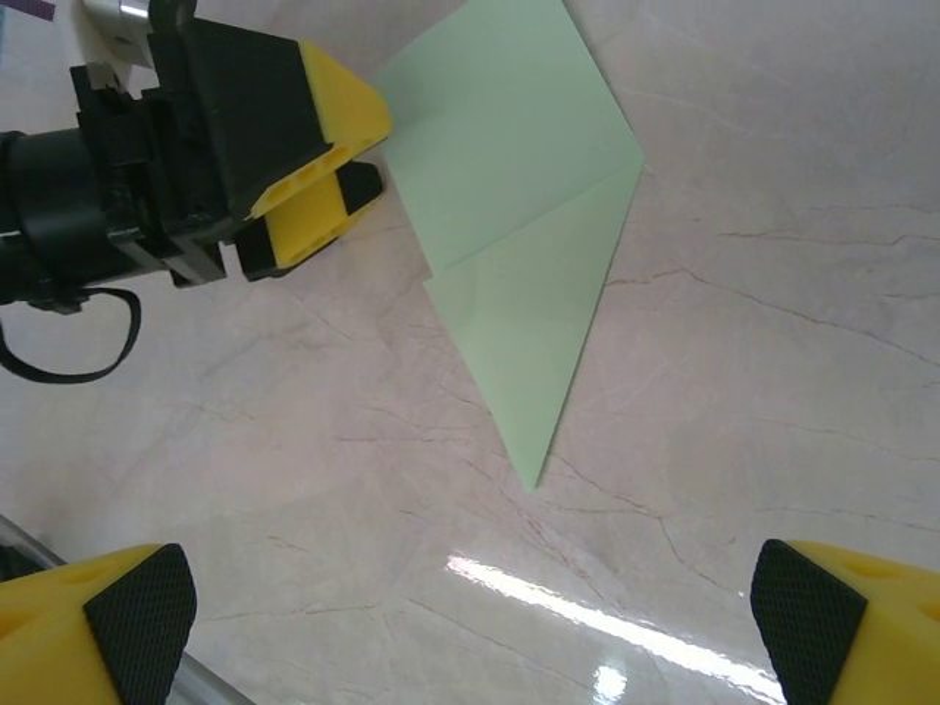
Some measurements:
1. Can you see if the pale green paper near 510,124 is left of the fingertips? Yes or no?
No.
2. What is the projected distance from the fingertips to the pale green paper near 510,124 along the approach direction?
Around 19.2 centimeters forward.
